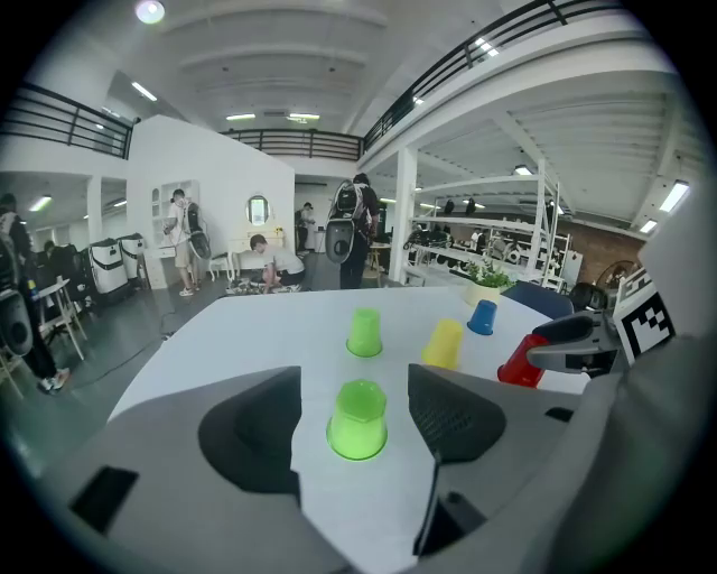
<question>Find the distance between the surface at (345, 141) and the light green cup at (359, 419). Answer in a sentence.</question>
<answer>The surface at (345, 141) and the light green cup at (359, 419) are 609.0cm apart.</answer>
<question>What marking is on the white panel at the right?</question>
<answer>It has a black and white square marker pattern, like a printed tag.</answer>
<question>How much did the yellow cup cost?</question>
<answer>Can't tell from the photo.</answer>
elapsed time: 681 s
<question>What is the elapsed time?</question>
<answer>The elapsed time is 681 s.</answer>
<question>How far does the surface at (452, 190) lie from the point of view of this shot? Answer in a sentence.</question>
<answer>The surface at (452, 190) has a depth from the camera of 196.3cm.</answer>
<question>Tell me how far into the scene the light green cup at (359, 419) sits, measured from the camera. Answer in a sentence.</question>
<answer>Judging by eye, the light green cup at (359, 419) is 12.6cm from the camera.</answer>
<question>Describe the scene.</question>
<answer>A gripper reaches over a white table with several colourful plastic cups on it. Behind the table is a large white indoor space with people, some wearing bulky packs on their backs, along with shelves and furniture. Railings run along an upper level near the ceiling.</answer>
